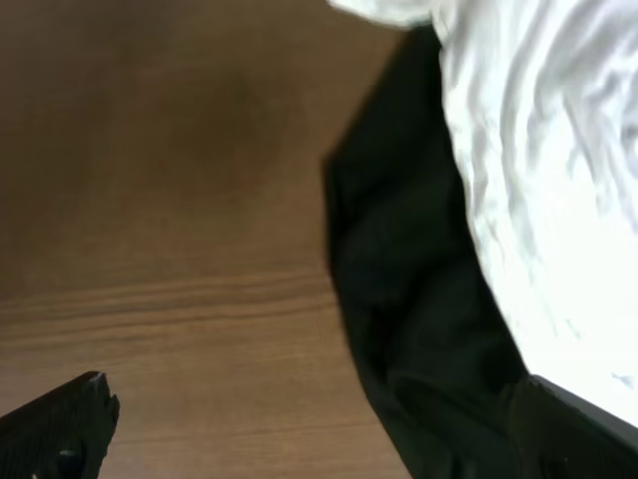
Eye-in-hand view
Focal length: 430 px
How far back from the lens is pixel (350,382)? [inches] Around 10.4 inches
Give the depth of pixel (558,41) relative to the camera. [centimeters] Around 24.7 centimeters
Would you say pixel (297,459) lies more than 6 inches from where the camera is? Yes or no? Yes
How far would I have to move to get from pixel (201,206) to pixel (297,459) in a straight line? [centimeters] Around 17.3 centimeters
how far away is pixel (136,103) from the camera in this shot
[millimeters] Around 303 millimeters
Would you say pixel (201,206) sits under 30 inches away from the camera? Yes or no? Yes
